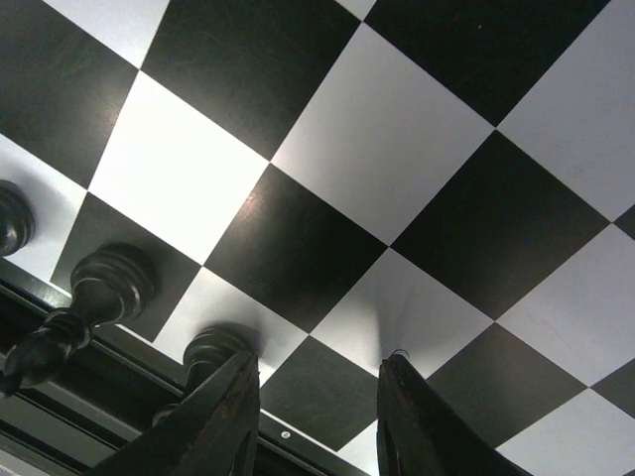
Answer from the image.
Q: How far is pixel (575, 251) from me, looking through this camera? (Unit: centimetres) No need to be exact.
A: It's roughly 8 centimetres from the lens.
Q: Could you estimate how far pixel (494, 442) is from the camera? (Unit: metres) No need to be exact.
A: It's roughly 0.11 metres from the lens.
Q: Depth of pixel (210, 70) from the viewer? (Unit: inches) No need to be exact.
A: Roughly 3 inches from the viewpoint.
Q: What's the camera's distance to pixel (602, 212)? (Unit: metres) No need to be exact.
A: 0.08 metres from the camera.
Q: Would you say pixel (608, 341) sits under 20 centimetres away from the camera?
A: Yes
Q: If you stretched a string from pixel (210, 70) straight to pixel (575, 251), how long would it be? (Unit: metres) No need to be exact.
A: 0.08 metres
